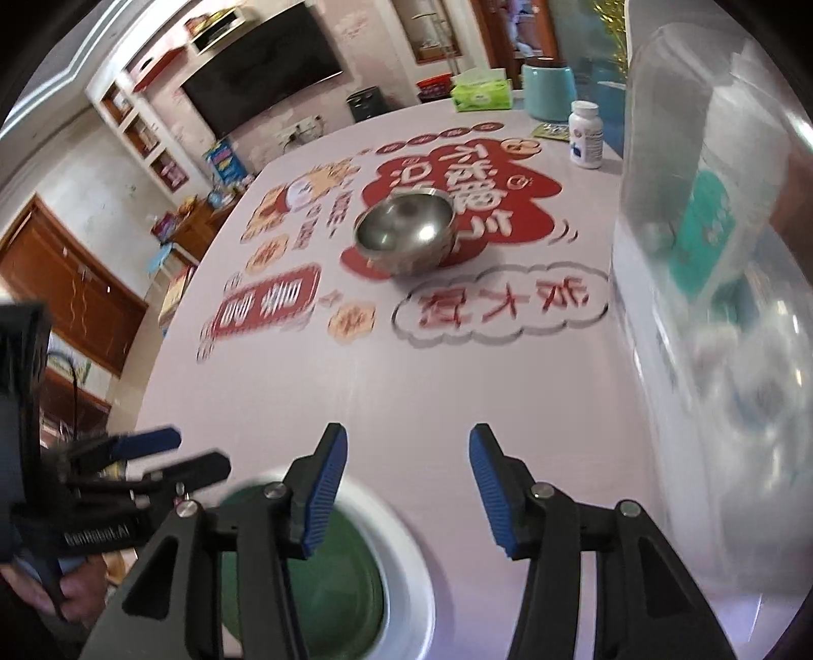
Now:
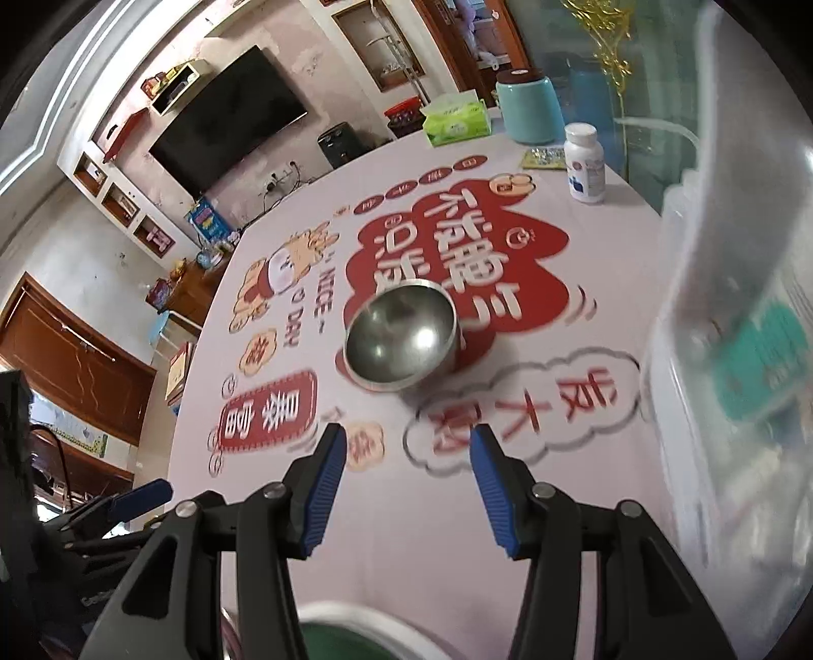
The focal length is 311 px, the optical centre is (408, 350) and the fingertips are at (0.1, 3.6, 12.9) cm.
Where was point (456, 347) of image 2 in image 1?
[450, 249]
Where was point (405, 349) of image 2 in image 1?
[408, 238]
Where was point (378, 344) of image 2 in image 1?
[385, 234]
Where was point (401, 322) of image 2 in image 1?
[409, 219]
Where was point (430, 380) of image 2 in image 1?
[425, 265]
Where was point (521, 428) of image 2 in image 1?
[500, 312]
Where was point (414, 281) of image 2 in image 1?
[425, 191]
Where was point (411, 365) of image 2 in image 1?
[411, 247]
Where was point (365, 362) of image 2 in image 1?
[371, 245]
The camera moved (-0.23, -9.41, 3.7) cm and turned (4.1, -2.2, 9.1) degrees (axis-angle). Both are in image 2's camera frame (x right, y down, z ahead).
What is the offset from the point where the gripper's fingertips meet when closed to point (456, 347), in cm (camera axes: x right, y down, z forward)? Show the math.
Match in image 1: (450, 249)
Lens distortion: too large to triangulate
Depth ≈ 25.9 cm
Right of the camera = (x - centre x) * depth / focal length = (456 - 408) * 25.9 / 311 = 4.0 cm
Down from the camera = (y - centre y) * depth / focal length = (347 - 350) * 25.9 / 311 = -0.2 cm
Offset = (right, down, depth) - fingertips = (4.0, -0.2, 25.9) - (0.1, 3.6, 12.9) = (3.9, -3.8, 13.0) cm
Is that point where the fingertips would close? no
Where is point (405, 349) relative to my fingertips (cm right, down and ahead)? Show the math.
Match in image 1: (408, 238)
Lens distortion: small
With the camera's turn undone = (408, 238) rotated by (-4.1, 2.2, -9.1) degrees = (404, 263)
Disparity in y = 263 - 349 = -86 px
Pixels from centre = 263 - 350 = -87 px
Depth = (focal length * move down - pixels from centre * move ahead) / disparity = (311 * (-9.41) - (-87) * 3.7) / (-86) = (-2926.51 - (-321.9)) / (-86) = -2604.61 / (-86) = 30.3 cm
Right of the camera = (x - centre x) * depth / focal length = (405 - 408) * 30.3 / 311 = -0.3 cm
Down from the camera = (y - centre y) * depth / focal length = (349 - 350) * 30.3 / 311 = -0.1 cm
Offset = (right, down, depth) - fingertips = (-0.3, -0.1, 30.3) - (0.1, 3.6, 12.9) = (-0.4, -3.7, 17.4) cm
Is that point where the fingertips would close? no
